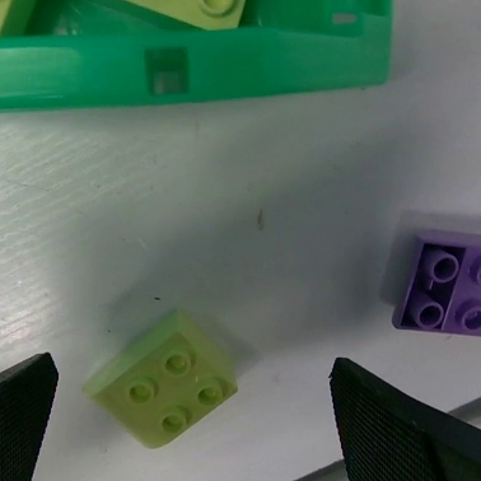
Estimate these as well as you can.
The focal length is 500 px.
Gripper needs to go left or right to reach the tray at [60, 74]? Left
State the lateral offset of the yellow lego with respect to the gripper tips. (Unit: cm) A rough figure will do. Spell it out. Left by one centimetre
